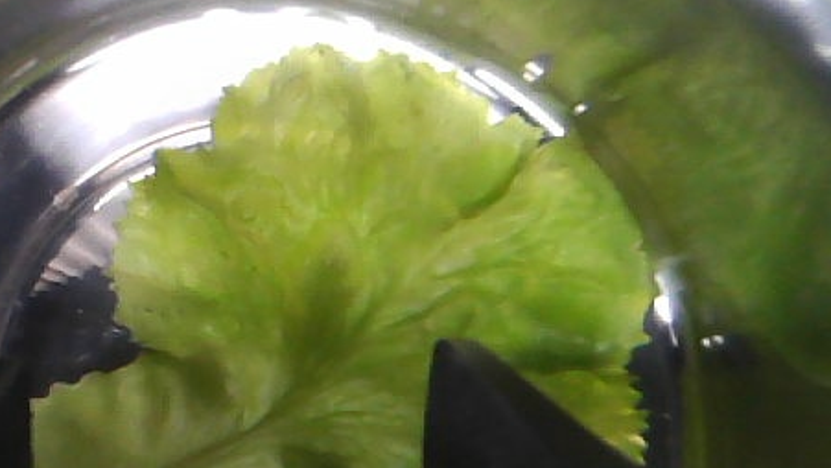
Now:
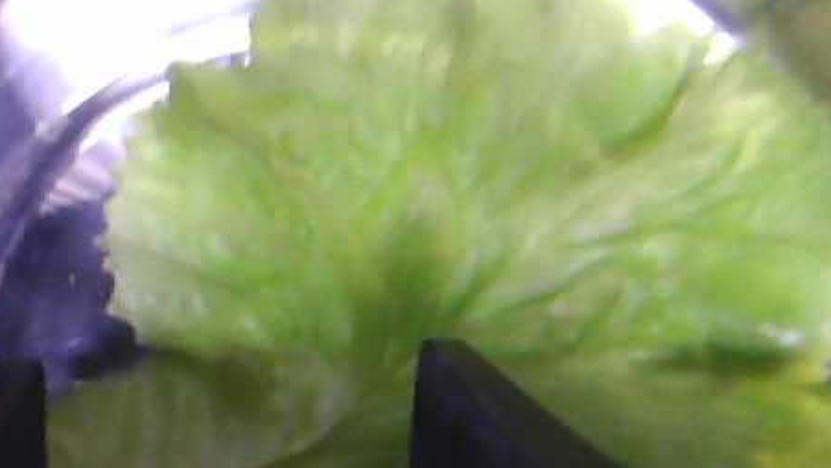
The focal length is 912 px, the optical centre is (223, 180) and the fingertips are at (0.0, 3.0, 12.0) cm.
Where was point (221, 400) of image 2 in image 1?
[190, 387]
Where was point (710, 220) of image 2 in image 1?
[527, 258]
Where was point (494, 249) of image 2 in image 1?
[383, 281]
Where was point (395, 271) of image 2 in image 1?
[315, 300]
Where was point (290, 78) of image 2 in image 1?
[239, 160]
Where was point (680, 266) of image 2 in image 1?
[513, 292]
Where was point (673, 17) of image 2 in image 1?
[512, 117]
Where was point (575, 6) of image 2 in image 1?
[440, 110]
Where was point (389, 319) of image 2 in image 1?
[311, 331]
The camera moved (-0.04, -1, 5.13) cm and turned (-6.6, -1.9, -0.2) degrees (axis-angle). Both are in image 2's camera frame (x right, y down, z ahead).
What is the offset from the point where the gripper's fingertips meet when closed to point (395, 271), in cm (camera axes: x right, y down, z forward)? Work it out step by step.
Match in image 1: (315, 300)
Lens distortion: small
With the camera's turn undone = (315, 300) rotated by (6.6, 1.9, 0.2) degrees = (345, 195)
Disparity in y = 195 − 271 = -76 px
Pixels from centre = 195 − 180 = 15 px
Depth = (focal length × move down − pixels from centre × move ahead) / disparity = (912 × (-1) − 15 × 5.13) / (-76) = (-912 − 76.95) / (-76) = -988.95 / (-76) = 13.0 cm
Right of the camera = (x − centre x) × depth / focal length = (395 − 223) × 13.0 / 912 = 2.5 cm
Down from the camera = (y − centre y) × depth / focal length = (271 − 180) × 13.0 / 912 = 1.3 cm
Offset = (right, down, depth) − fingertips = (2.5, 1.3, 13.0) − (0.0, 3.0, 12.0) = (2.5, -1.7, 1.0) cm
Between the fingers? maybe
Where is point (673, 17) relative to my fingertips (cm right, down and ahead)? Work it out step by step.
Match in image 1: (512, 117)
Lens distortion: small
With the camera's turn undone = (512, 117) rotated by (6.6, 1.9, 0.2) degrees = (551, 10)
Disparity in x = 551 − 673 = -122 px
Pixels from centre = 551 − 223 = 328 px
Depth = (focal length × move right − pixels from centre × move ahead) / disparity = (912 × (-0.04) − 328 × 5.13) / (-122) = (-36.48 − 1682.64) / (-122) = -1719.12 / (-122) = 14.1 cm
Right of the camera = (x − centre x) × depth / focal length = (673 − 223) × 14.1 / 912 = 7.0 cm
Down from the camera = (y − centre y) × depth / focal length = (17 − 180) × 14.1 / 912 = -2.5 cm
Offset = (right, down, depth) − fingertips = (7.0, -2.5, 14.1) − (0.0, 3.0, 12.0) = (7.0, -5.5, 2.1) cm
Between the fingers? no
